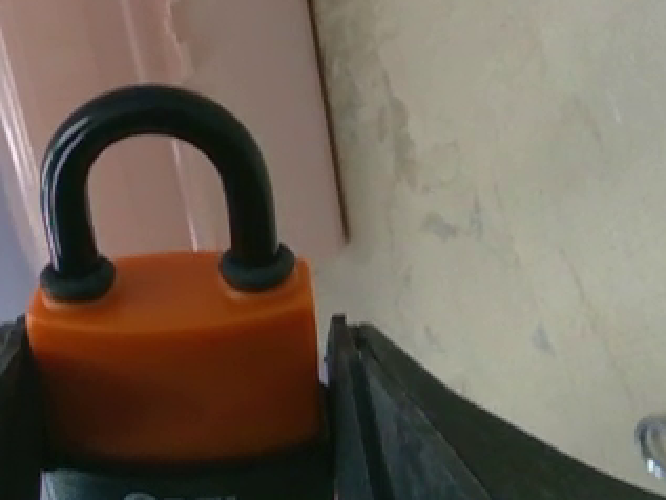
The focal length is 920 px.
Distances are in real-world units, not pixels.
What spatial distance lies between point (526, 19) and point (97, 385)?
1.108 ft

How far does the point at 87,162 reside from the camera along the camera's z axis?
0.394 ft

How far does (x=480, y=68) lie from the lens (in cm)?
46.5

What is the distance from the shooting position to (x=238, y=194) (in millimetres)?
127

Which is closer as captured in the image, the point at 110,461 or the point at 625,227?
the point at 110,461

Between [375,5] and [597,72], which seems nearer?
[597,72]

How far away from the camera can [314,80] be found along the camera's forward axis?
61.4 cm

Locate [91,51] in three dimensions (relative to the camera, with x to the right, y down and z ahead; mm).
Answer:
(-147, -120, 533)

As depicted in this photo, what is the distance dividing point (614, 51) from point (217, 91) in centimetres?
26.6

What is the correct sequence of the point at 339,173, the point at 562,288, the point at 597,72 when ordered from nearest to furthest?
1. the point at 597,72
2. the point at 562,288
3. the point at 339,173

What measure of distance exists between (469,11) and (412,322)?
0.240m

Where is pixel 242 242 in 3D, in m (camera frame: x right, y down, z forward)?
(-0.013, -0.001, 0.131)

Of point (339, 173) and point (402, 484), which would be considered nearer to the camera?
point (402, 484)

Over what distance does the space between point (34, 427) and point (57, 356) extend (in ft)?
0.036

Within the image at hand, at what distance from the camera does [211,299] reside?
0.431ft

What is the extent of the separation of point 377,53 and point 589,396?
0.224 m

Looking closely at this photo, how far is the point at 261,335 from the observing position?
0.130m

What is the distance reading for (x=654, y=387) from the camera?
43.4 centimetres

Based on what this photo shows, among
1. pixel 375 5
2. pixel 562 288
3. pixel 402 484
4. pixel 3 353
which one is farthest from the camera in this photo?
pixel 375 5

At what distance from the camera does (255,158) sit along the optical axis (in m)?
0.125

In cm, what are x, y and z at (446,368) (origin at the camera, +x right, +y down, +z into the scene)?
(7.0, 7.5, 61.0)

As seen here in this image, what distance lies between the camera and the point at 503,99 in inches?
18.01
